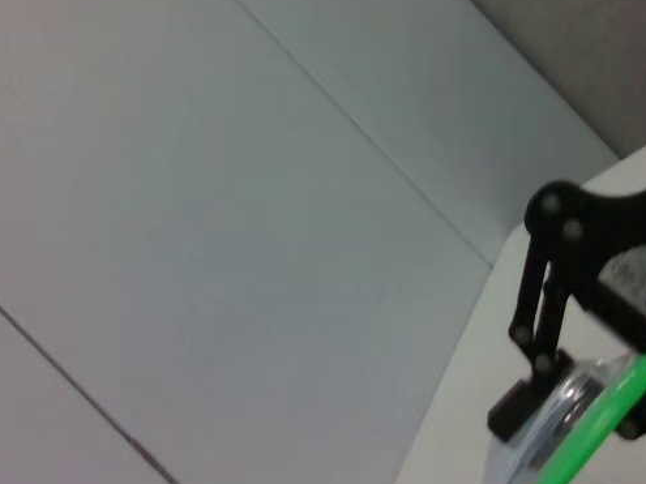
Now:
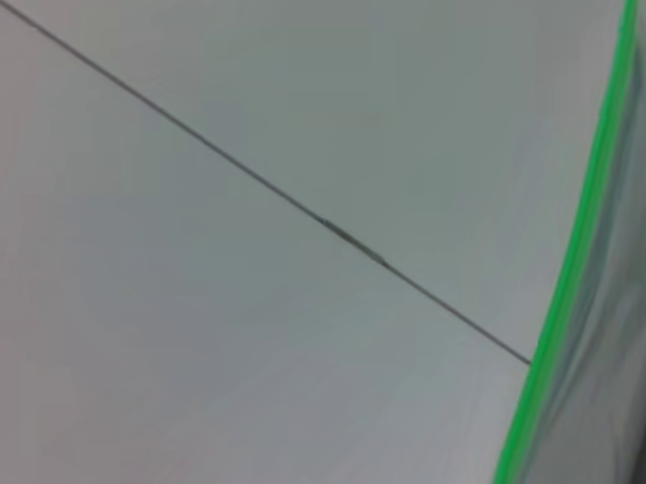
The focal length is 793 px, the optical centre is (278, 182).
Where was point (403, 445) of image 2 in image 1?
out of view
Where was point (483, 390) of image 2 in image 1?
out of view
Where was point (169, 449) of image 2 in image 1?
out of view
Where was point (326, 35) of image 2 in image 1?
[165, 232]
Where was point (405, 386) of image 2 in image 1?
out of view
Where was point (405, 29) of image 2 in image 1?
[243, 239]
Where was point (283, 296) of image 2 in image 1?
out of view
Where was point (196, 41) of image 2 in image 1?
[27, 213]
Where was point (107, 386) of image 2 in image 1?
out of view
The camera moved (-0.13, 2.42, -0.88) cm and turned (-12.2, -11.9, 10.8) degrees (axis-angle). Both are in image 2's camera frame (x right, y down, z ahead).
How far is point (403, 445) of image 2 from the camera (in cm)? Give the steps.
In image 1: out of view, so can't triangulate
Depth: about 46.4 cm
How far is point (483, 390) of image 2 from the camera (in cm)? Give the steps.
In image 1: out of view, so can't triangulate
Depth: about 49.5 cm
